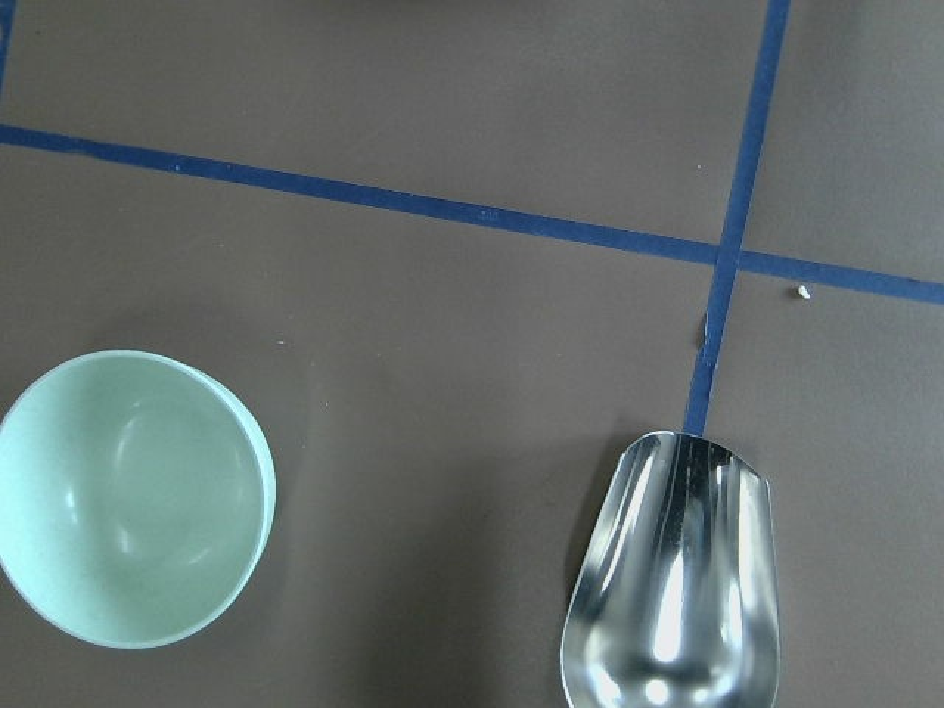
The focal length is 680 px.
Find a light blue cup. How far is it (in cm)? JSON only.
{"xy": [139, 475], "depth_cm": 35.7}
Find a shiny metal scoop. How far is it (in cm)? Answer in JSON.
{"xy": [673, 626], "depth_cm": 31.5}
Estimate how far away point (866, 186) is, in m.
0.33
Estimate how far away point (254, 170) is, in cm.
35.8
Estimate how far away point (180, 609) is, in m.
0.33
